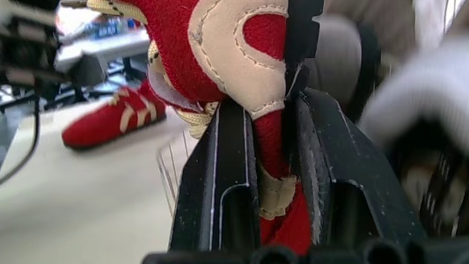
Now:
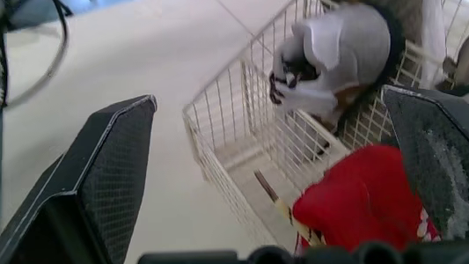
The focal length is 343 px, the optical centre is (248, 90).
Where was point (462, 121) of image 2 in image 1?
on the gripper
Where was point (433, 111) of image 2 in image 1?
on the gripper
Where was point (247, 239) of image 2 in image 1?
out of view
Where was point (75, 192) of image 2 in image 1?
on the gripper
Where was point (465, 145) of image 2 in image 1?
on the gripper
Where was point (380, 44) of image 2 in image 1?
[355, 51]
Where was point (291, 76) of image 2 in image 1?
moved
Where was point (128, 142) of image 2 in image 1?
on the gripper
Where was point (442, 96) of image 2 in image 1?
on the gripper
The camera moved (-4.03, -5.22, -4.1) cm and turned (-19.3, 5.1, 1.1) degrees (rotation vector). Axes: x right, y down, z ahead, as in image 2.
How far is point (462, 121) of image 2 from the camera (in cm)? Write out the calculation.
Same point in image 1: it moves with the camera, so can't triangulate
Depth ≈ 7.0 cm
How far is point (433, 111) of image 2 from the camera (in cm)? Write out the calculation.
Same point in image 1: it moves with the camera, so can't triangulate
Depth ≈ 7.8 cm
